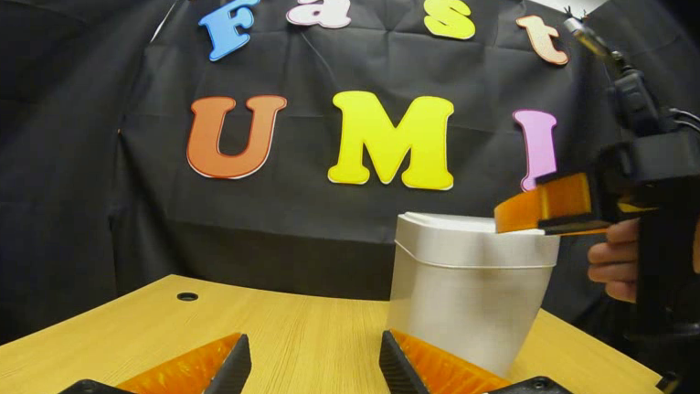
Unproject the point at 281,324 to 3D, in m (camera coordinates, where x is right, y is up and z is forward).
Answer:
(-0.129, -0.279, 0.500)

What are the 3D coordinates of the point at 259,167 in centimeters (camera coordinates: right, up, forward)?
(-23.4, 8.9, 72.8)

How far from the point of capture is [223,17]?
2.550 ft

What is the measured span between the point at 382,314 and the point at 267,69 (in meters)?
0.812

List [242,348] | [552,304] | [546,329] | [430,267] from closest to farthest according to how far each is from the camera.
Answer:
[242,348] → [430,267] → [546,329] → [552,304]

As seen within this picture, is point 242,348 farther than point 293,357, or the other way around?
point 293,357

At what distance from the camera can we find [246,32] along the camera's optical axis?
778mm

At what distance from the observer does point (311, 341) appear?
0.451m

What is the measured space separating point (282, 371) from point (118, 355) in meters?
0.260

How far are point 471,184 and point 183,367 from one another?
30.40 inches

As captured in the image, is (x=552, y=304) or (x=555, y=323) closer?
(x=555, y=323)

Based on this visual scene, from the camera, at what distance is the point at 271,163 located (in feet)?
2.398

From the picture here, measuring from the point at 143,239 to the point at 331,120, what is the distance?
26.63 inches

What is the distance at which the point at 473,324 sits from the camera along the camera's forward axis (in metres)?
0.261

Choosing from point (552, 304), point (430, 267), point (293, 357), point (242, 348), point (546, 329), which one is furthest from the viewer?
point (552, 304)

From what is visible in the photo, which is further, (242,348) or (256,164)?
(256,164)

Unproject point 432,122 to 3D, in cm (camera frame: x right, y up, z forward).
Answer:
(22.4, 22.6, 74.0)

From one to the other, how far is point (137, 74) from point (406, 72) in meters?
0.865

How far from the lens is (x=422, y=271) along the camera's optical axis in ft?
0.926

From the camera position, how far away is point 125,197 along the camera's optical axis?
26.78 inches

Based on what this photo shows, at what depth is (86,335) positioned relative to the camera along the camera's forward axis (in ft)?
0.897

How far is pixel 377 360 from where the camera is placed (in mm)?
405

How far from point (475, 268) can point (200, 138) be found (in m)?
0.767
